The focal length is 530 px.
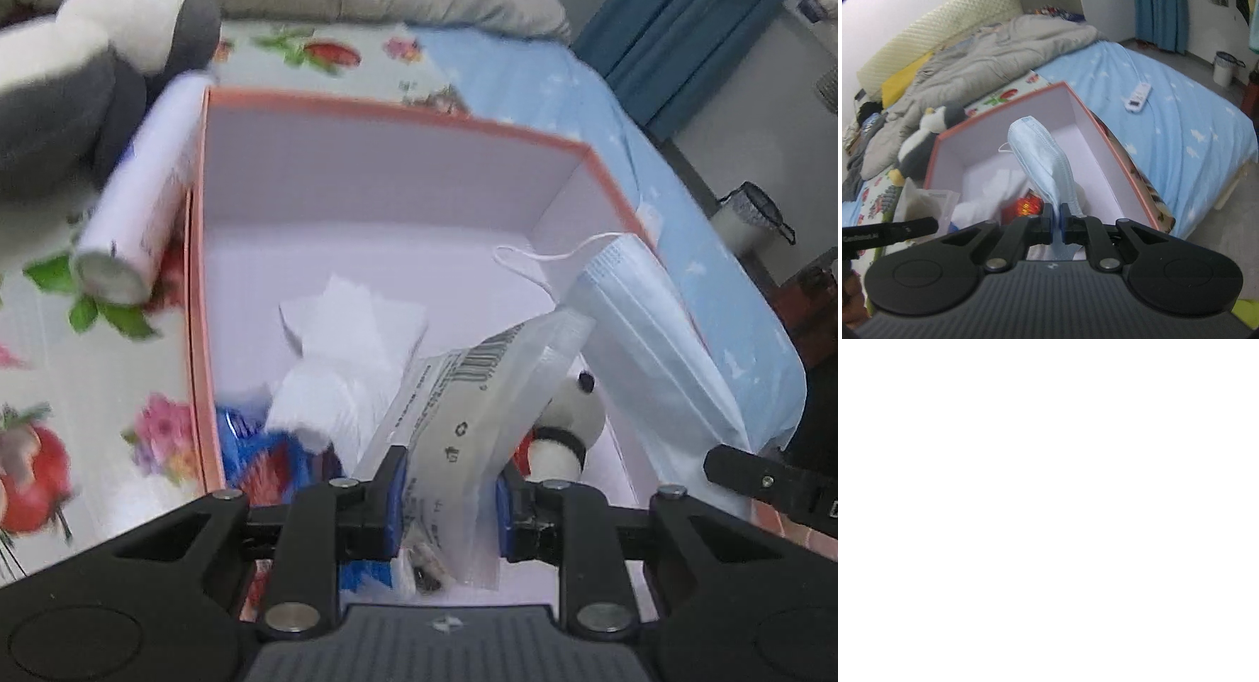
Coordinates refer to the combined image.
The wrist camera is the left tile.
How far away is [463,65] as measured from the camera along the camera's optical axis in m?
0.637

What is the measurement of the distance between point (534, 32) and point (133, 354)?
2.658ft

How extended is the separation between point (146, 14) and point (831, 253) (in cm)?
204.8

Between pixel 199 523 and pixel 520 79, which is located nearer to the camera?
pixel 199 523

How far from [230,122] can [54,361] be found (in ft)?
0.605

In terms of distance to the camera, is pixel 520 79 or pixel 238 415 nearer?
pixel 238 415

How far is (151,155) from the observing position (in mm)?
314

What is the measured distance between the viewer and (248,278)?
0.356 meters

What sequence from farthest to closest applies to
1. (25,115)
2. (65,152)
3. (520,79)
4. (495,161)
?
(520,79) > (495,161) > (65,152) > (25,115)

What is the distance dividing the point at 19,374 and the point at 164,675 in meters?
0.305

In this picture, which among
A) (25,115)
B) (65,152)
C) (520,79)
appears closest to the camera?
(25,115)

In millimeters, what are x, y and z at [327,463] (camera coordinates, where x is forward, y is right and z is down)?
(237, -42, 56)

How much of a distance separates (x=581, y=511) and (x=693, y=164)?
245.6cm

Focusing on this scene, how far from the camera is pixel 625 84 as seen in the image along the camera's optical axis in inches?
78.54

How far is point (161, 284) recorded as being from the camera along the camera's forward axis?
33.2cm

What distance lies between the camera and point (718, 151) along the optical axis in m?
1.944

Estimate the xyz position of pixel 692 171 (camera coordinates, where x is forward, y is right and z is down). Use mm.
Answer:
(2070, 1225, -762)

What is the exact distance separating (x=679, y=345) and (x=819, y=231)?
2118 mm

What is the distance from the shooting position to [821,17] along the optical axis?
97.7 cm

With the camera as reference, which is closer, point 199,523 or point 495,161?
point 199,523

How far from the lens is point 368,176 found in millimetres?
374

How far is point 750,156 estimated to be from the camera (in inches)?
71.78

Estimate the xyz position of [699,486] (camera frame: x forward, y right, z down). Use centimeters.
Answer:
(20.5, 12.4, 6.5)
